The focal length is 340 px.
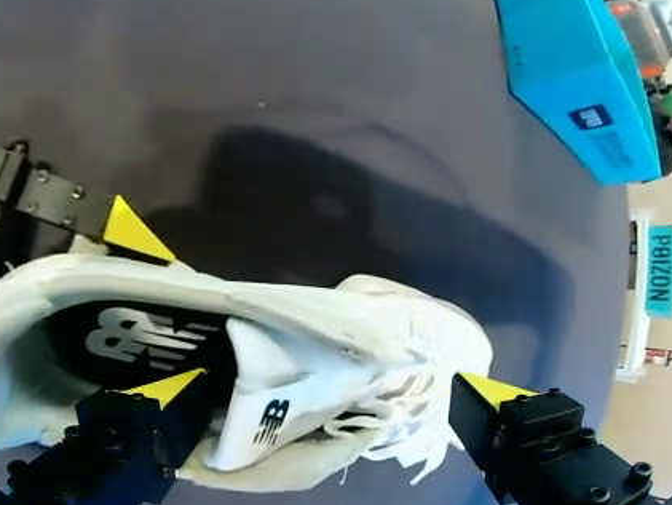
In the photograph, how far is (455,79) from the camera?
282mm

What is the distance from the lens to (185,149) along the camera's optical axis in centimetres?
17.3

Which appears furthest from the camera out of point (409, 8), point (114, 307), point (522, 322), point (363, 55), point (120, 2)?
point (522, 322)

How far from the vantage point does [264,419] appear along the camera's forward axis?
0.087 meters

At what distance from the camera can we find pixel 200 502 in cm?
16.6

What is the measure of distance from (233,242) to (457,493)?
35.3cm

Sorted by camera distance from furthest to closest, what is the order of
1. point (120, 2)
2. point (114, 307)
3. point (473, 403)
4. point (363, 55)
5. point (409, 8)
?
point (409, 8) → point (363, 55) → point (120, 2) → point (114, 307) → point (473, 403)

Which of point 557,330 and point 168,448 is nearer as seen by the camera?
point 168,448

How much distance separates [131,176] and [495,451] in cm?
20.3

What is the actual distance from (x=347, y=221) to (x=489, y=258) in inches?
6.24

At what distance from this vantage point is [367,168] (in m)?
0.231

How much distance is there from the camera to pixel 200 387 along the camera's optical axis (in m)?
0.095

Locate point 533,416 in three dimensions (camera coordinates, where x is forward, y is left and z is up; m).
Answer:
(0.068, -0.051, -0.042)

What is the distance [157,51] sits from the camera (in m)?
0.160

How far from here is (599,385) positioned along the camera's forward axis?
526 mm

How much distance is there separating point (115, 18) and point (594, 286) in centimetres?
71.4

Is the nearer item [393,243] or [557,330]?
[393,243]

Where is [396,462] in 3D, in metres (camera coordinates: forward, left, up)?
(0.244, -0.052, -0.180)

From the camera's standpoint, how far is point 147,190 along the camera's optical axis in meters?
0.163

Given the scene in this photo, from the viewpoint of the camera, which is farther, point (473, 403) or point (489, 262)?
point (489, 262)

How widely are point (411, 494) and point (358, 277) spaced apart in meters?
0.225

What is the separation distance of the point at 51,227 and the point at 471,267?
31.5 centimetres

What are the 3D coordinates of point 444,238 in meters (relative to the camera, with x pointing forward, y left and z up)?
(0.266, -0.089, 0.011)
